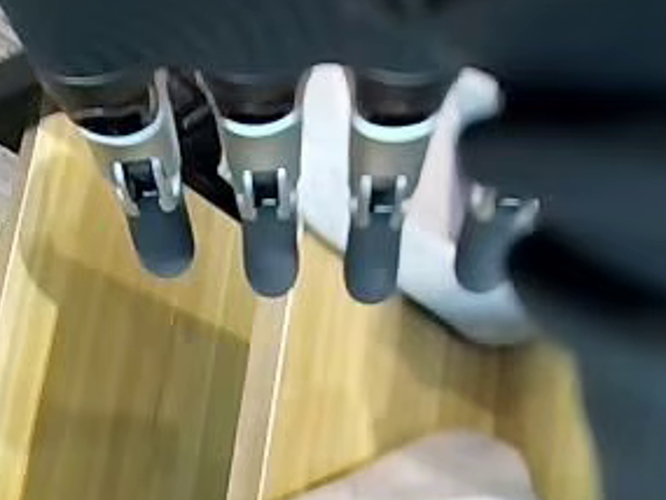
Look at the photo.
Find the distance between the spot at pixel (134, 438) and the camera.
~0.426m
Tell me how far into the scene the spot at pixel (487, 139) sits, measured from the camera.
~0.070m
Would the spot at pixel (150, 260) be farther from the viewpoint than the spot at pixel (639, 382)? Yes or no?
yes
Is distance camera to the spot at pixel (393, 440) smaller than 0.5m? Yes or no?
yes
